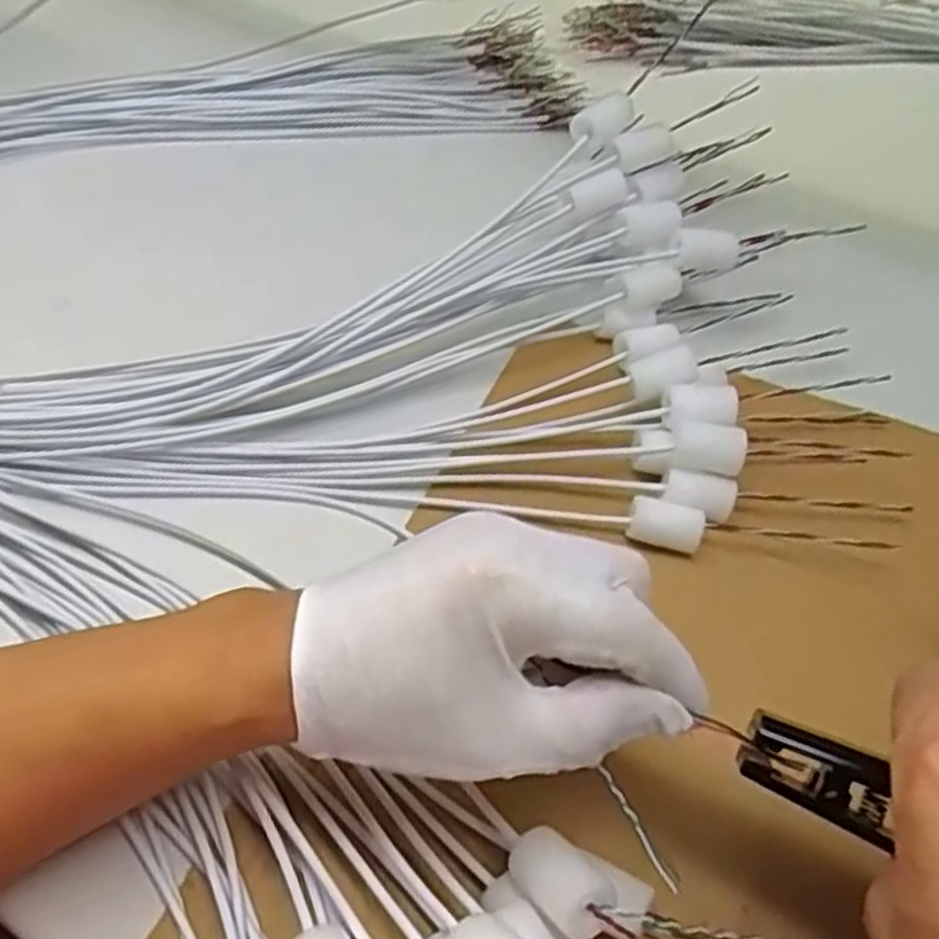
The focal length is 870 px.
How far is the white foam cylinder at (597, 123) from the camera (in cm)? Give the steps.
Endpoints: (572, 138), (632, 102)
True span ~ 3.9 cm
Apparent span = sqrt((632 - 572)**2 + (138 - 102)**2) = 70 px
Depth = focal length * true span / apparent span = 870 * 3.9 / 70 = 48.5 cm
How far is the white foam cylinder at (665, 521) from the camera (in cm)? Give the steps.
Endpoints: (629, 514), (704, 533)
True span ~ 3.6 cm
Apparent span = sqrt((704 - 629)**2 + (533 - 514)**2) = 77 px
Depth = focal length * true span / apparent span = 870 * 3.6 / 77 = 40.7 cm
